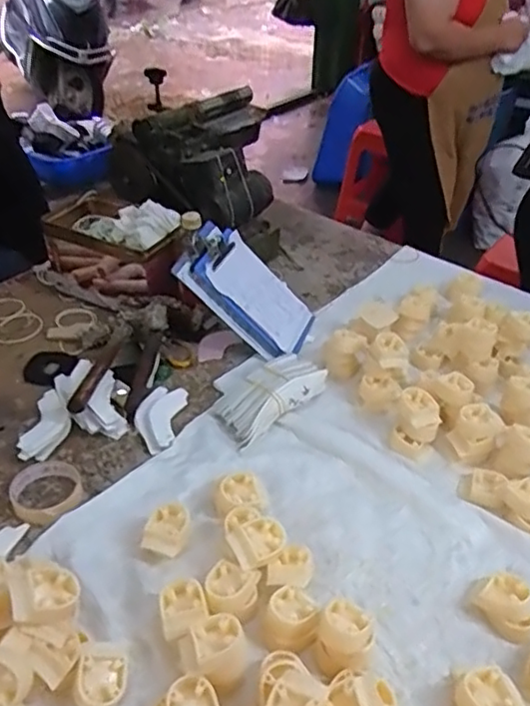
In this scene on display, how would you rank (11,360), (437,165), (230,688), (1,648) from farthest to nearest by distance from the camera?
(437,165)
(11,360)
(230,688)
(1,648)

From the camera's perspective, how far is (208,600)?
2.101 ft

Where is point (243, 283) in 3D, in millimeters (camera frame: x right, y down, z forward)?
(-37, -118, 1046)

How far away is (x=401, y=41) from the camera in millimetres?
2048

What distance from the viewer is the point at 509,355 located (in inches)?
40.48

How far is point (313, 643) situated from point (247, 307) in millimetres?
551

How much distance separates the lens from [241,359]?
1031mm

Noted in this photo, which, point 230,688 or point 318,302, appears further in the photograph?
point 318,302

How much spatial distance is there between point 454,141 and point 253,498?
5.971ft

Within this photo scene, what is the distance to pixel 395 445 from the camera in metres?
0.879

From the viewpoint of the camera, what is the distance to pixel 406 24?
200.6 centimetres

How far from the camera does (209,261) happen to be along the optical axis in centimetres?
102.3

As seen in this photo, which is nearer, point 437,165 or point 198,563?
point 198,563

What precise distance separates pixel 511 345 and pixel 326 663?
61.8cm

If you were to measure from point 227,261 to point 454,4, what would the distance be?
1374mm

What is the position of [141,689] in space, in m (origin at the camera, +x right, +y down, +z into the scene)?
(-0.121, 0.329, 0.602)

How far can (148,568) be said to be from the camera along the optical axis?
71.1cm

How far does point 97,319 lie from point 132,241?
0.490ft

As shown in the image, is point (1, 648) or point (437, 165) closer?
point (1, 648)

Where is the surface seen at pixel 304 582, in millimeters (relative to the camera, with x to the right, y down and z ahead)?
(44, 254, 681)

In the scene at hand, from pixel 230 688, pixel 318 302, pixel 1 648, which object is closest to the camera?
pixel 1 648

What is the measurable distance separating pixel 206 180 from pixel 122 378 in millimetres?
428

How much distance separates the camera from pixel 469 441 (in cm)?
85.7
